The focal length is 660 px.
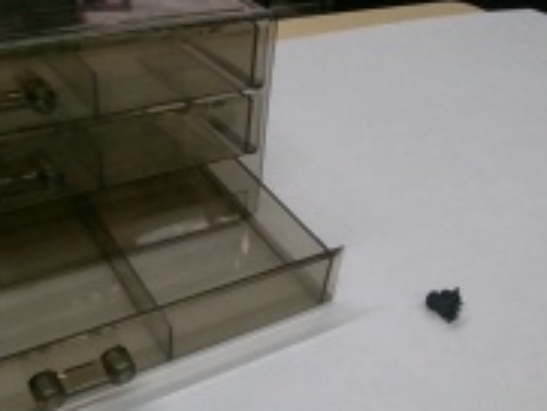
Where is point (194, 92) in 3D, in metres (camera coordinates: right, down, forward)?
(-0.033, -0.048, 0.280)

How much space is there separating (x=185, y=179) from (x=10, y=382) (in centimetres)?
16.6

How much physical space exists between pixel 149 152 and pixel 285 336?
9.7 centimetres

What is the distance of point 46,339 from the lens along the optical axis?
0.834 feet

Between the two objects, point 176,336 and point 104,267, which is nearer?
point 176,336

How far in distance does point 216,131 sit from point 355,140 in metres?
0.15

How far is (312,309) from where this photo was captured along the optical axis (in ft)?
0.94

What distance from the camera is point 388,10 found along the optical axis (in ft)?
2.42

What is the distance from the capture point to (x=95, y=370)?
8.85 inches

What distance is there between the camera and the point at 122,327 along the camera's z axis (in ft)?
0.75

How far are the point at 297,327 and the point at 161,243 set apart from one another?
81 mm

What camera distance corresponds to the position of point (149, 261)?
0.30 metres

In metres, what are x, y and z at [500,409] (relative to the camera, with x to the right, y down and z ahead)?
(0.087, 0.078, 0.249)

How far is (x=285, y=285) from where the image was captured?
26.5cm

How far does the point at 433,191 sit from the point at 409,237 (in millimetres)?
50

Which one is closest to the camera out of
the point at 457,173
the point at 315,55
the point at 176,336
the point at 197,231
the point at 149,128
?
the point at 176,336

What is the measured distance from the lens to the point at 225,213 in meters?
0.34

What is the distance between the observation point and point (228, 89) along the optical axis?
28.9 cm

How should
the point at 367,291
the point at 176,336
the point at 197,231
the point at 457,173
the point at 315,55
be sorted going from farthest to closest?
1. the point at 315,55
2. the point at 457,173
3. the point at 197,231
4. the point at 367,291
5. the point at 176,336

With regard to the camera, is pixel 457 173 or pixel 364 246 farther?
pixel 457 173

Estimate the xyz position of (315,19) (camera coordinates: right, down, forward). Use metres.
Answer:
(0.043, -0.191, 0.684)

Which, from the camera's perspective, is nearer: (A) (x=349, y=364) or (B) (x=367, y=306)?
(A) (x=349, y=364)

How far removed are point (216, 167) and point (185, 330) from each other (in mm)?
110
